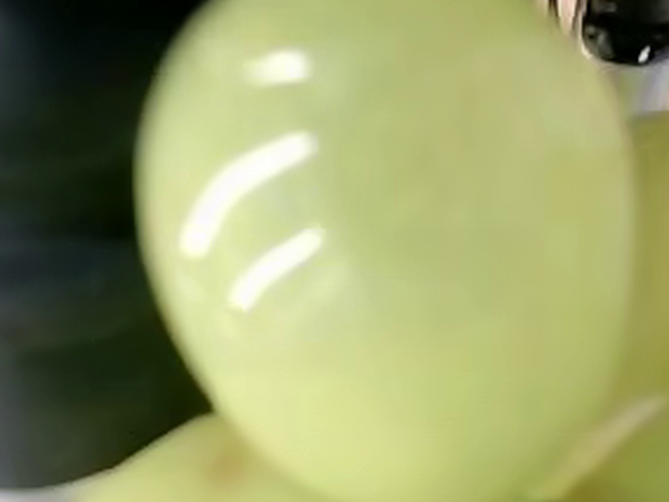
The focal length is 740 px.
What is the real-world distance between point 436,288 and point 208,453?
2.6 centimetres

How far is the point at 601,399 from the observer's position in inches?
2.49

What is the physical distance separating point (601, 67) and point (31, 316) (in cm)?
9.4

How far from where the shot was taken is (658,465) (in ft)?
0.206

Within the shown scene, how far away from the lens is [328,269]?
0.175ft

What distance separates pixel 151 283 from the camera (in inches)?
2.48

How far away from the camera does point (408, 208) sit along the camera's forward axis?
0.173 ft

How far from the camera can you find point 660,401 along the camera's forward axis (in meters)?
0.066

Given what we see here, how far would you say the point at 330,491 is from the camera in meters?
0.059

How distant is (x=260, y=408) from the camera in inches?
2.31

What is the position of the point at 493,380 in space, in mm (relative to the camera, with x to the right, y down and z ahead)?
(12, 10, 56)

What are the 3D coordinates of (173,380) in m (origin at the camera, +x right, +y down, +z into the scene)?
(-0.015, 0.012, 0.068)

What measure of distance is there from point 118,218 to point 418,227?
0.081ft
